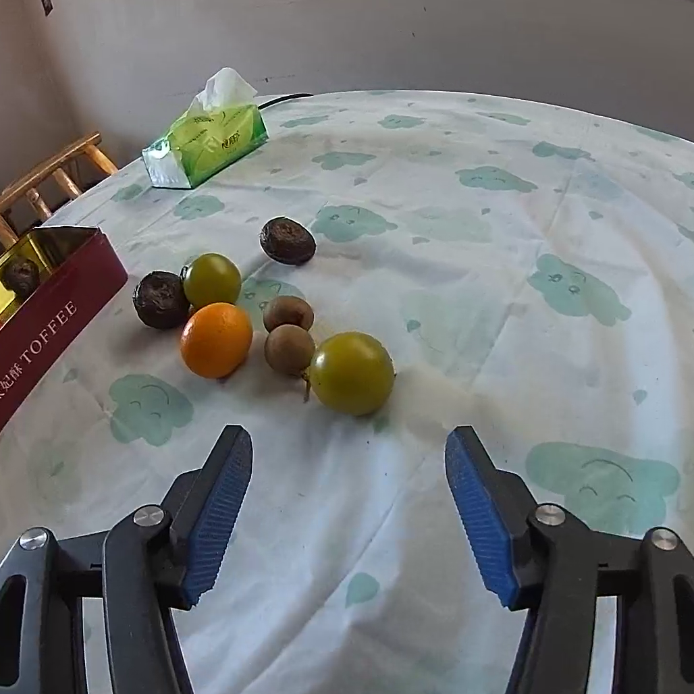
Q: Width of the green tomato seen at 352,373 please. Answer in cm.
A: It's about 3.5 cm across.
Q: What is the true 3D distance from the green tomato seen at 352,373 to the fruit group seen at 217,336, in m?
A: The distance is about 0.076 m.
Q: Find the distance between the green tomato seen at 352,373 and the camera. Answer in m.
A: The green tomato seen at 352,373 sits about 0.168 m away.
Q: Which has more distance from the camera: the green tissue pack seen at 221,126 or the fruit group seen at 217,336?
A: The green tissue pack is more distant.
